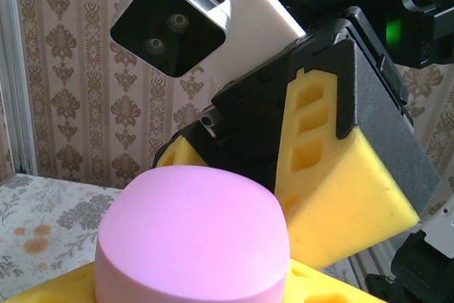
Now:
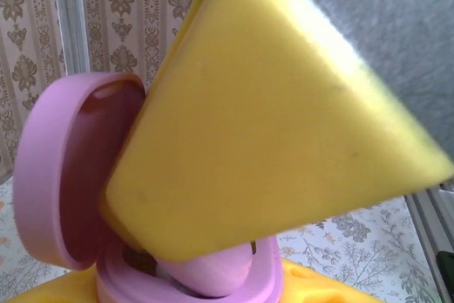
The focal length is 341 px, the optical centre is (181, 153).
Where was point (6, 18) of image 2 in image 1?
out of view
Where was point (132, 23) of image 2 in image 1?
[74, 67]
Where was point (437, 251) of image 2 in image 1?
[365, 275]
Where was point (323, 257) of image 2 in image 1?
hidden
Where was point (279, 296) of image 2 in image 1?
moved
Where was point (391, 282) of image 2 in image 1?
out of view
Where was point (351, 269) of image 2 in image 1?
hidden
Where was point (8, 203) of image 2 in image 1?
out of view
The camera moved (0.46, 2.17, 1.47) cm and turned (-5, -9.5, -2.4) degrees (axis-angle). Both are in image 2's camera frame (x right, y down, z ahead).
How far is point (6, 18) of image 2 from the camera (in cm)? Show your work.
Match in image 1: out of view, so can't triangulate
Estimated depth ≈ 60.7 cm
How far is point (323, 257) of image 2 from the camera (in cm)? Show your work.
Match in image 1: hidden, so can't triangulate
Estimated depth ≈ 48.9 cm
